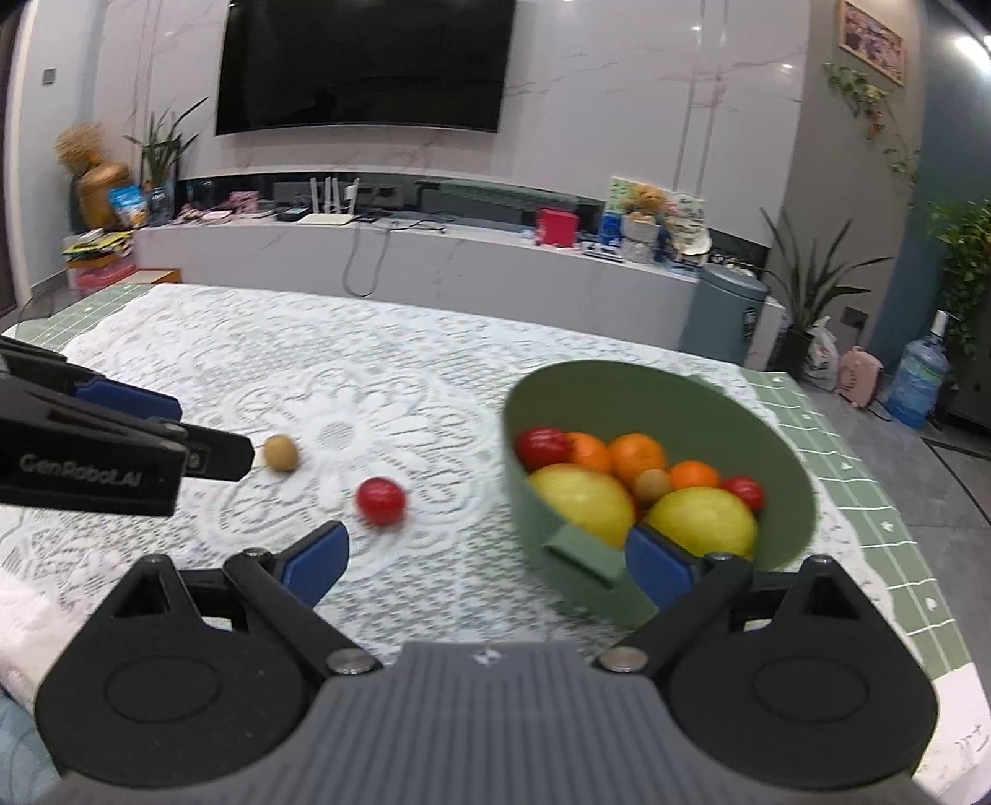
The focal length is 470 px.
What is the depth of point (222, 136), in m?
1.53
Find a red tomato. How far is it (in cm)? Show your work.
Location: (379, 498)
Opposite edges: (356, 501), (405, 501)
Apparent size = 405 - 356 = 49 px
True size: about 3.0 cm
Distance from the camera = focal length * true size / apparent size = 470 * 3.0 / 49 = 28.8 cm
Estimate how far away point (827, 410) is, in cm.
150.2
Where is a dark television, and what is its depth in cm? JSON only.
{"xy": [301, 62], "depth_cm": 128.8}
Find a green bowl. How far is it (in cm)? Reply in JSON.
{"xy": [604, 398], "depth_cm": 32.5}
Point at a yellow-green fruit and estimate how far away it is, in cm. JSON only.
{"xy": [703, 518], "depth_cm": 23.2}
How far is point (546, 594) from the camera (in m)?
0.25
